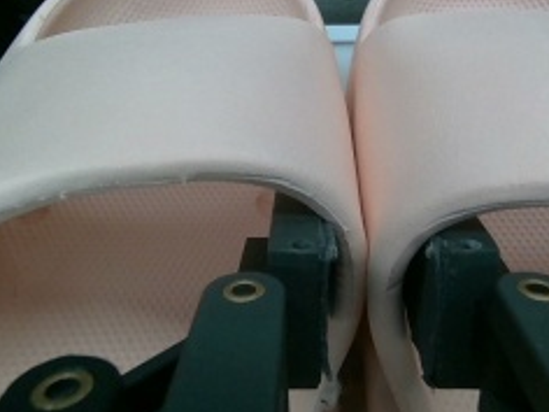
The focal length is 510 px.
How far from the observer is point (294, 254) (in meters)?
0.077

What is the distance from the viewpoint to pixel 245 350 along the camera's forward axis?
0.059 meters

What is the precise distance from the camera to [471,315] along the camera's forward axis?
7.4 centimetres

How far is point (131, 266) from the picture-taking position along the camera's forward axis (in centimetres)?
16.6

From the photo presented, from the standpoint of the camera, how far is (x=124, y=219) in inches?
6.78

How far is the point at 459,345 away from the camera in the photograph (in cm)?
7.5

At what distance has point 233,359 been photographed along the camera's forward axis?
5.7 cm
